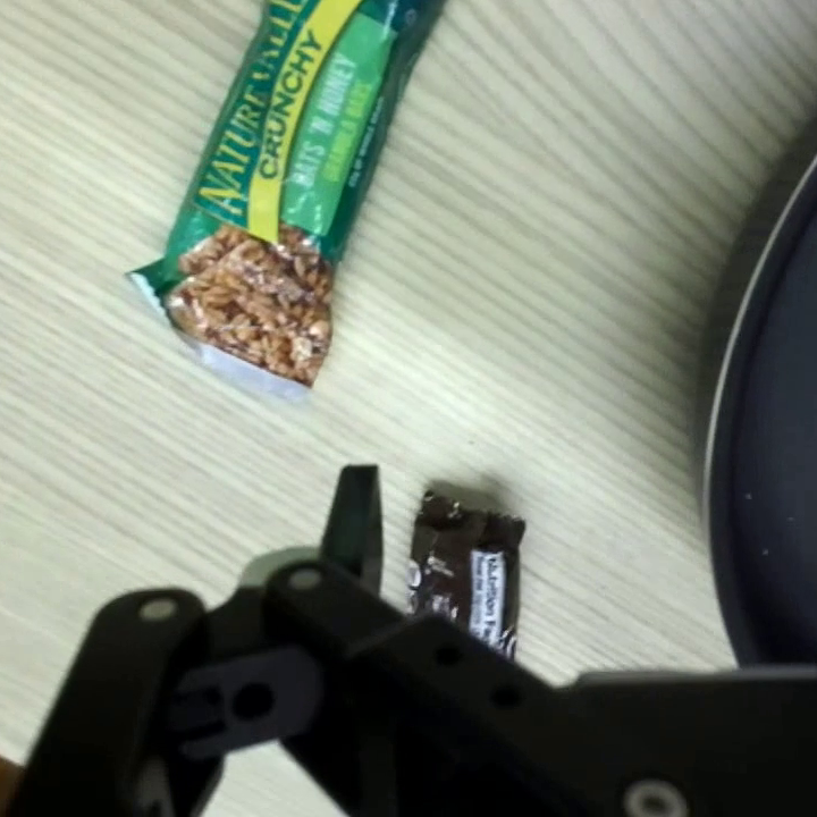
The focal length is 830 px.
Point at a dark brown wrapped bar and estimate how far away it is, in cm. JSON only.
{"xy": [464, 567], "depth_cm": 24.0}
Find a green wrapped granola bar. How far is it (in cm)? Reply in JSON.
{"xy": [283, 193], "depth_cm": 20.5}
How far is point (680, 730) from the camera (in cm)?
8.6
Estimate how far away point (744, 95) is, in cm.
22.5
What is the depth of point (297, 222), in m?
0.208
